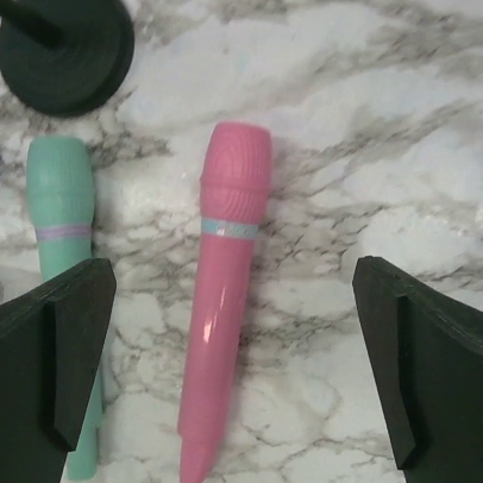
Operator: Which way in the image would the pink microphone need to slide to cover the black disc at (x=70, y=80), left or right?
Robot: left
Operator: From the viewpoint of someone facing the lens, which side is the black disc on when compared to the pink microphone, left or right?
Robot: right
